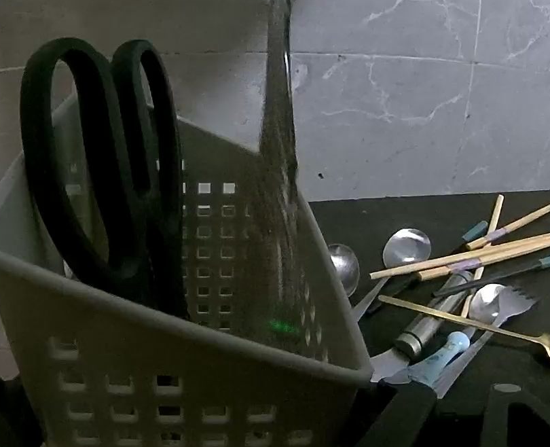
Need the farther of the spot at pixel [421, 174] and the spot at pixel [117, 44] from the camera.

spot at pixel [421, 174]

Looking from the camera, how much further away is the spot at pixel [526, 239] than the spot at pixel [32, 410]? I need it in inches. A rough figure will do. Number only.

14

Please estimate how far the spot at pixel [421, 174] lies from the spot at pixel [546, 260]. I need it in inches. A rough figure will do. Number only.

6

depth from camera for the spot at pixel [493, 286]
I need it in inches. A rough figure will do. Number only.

14

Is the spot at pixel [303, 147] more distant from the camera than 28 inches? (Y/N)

N

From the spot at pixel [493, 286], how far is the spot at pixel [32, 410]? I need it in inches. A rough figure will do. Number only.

14

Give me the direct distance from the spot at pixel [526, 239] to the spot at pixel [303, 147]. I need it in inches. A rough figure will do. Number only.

9

